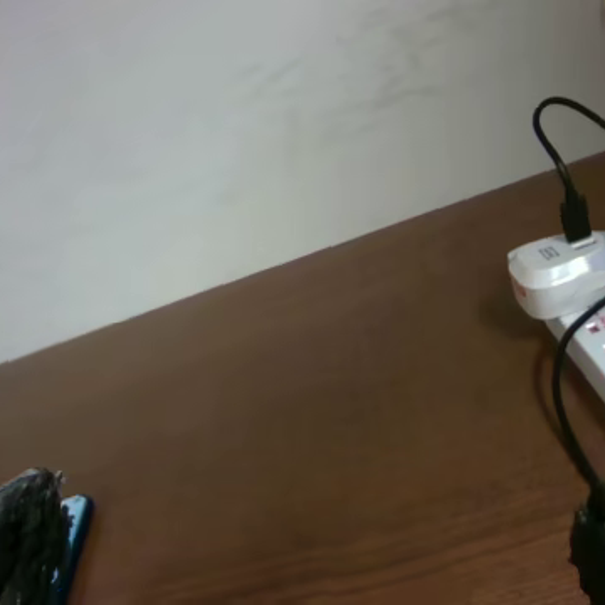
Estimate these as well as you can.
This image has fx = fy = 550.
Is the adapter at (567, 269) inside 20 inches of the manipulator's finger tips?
Yes.
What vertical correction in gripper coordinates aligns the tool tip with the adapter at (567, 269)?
Down 2.0 inches.
